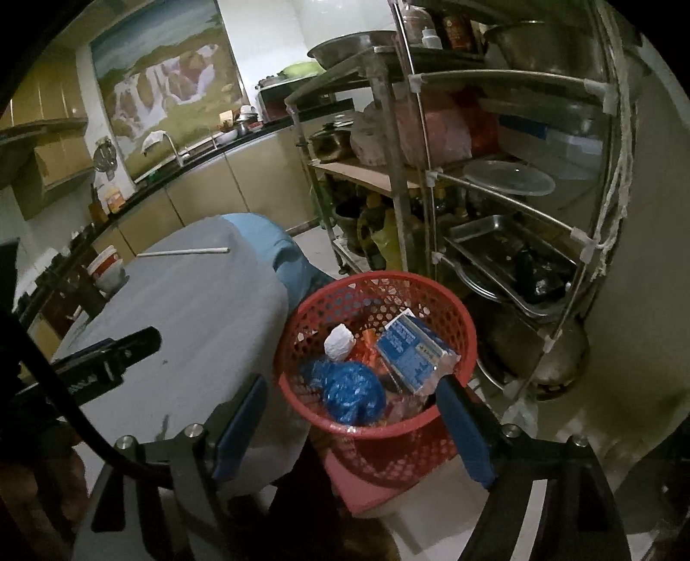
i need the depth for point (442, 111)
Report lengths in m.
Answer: 0.450m
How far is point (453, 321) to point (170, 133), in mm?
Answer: 2253mm
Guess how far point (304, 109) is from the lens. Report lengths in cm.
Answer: 139.1cm
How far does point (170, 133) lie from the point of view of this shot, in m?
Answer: 1.362m
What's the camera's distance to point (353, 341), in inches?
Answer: 15.3in
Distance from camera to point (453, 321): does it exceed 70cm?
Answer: no
